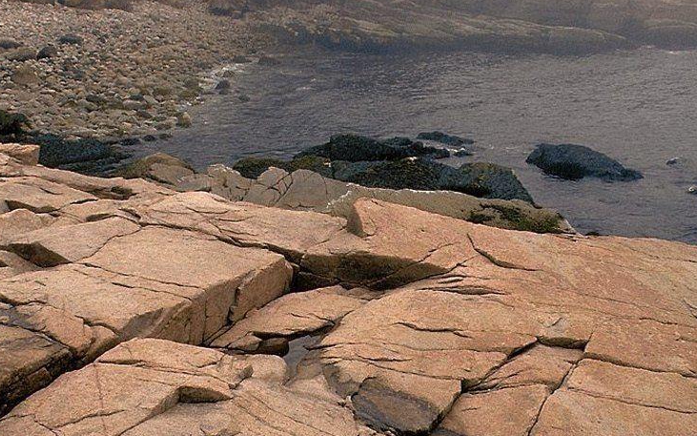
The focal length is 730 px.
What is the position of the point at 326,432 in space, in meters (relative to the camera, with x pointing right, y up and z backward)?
(-0.31, -2.65, -9.38)

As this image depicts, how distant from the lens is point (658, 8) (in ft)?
257

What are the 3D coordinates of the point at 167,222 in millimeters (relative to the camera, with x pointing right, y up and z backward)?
(-3672, -72, -14423)

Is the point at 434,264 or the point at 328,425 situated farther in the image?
the point at 434,264

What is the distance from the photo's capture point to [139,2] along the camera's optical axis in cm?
7349

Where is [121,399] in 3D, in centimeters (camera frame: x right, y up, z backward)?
(-280, -220, -892)

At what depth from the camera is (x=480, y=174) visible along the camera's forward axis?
98.4 ft

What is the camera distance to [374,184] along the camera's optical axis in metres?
29.2

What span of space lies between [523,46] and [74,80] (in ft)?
152

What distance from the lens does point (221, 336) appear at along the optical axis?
1208 cm

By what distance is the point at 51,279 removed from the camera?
11.3m

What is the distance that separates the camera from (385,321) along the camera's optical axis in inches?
485

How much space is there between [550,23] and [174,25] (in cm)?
3952

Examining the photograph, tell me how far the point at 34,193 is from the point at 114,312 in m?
6.33

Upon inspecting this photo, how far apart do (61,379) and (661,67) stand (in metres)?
63.0

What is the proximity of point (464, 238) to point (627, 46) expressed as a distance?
219 feet

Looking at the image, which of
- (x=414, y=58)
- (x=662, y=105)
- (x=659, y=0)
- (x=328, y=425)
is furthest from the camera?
(x=659, y=0)

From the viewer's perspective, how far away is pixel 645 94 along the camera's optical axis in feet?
168

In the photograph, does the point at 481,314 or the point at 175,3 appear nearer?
the point at 481,314

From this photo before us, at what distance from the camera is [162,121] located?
37425mm

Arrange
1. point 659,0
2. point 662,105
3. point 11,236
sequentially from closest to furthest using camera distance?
point 11,236
point 662,105
point 659,0

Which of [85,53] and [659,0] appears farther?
[659,0]

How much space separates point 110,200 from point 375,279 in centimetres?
628
